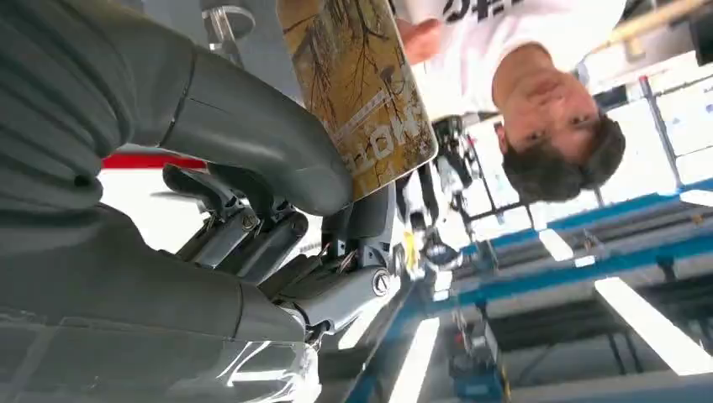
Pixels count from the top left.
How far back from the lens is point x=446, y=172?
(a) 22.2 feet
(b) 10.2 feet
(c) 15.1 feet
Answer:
c
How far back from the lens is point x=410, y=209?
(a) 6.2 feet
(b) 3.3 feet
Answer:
a
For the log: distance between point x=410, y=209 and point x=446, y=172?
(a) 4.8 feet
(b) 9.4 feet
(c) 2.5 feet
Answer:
b
